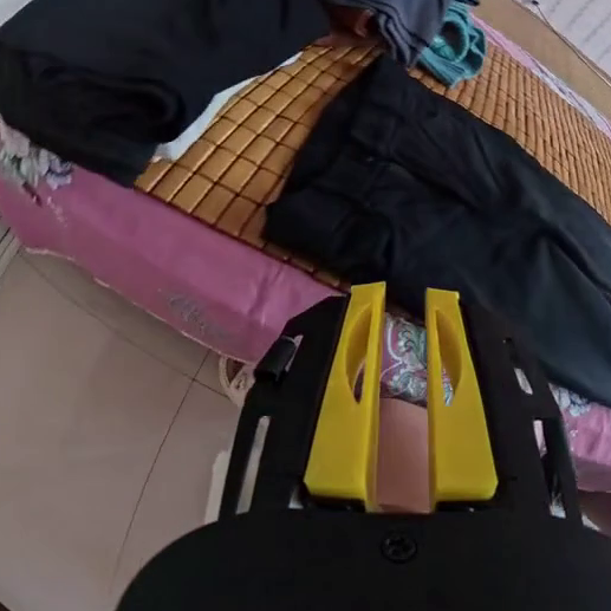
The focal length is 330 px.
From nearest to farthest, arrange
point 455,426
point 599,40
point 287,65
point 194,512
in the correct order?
point 455,426
point 287,65
point 194,512
point 599,40

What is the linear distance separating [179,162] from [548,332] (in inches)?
16.72

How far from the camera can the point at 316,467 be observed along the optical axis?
0.068m

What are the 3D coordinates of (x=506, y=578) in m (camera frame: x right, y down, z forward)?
(0.028, 0.045, 0.036)

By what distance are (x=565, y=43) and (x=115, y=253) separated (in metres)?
1.836

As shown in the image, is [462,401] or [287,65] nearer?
[462,401]

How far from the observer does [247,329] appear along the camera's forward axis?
0.318 m

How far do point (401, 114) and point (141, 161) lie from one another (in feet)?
0.958

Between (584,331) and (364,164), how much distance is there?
33.2cm

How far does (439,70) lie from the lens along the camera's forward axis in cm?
42.2

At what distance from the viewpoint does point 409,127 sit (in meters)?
0.340

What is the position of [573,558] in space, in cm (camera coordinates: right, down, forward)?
(4.0, 4.5, 3.4)

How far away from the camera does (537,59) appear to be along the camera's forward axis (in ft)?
2.162

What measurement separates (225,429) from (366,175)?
1.984 feet

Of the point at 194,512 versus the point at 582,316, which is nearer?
the point at 582,316

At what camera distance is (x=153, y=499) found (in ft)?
2.078

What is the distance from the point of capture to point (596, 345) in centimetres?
30.7

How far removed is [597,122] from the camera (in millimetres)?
608

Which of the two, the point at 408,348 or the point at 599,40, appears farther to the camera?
the point at 599,40

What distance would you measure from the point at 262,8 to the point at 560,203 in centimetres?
46.5

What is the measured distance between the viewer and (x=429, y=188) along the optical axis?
1.052ft

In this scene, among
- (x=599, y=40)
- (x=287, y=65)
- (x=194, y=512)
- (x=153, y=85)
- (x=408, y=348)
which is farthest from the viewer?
(x=599, y=40)

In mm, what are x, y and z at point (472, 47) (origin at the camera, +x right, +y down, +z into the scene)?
(256, -453, 419)
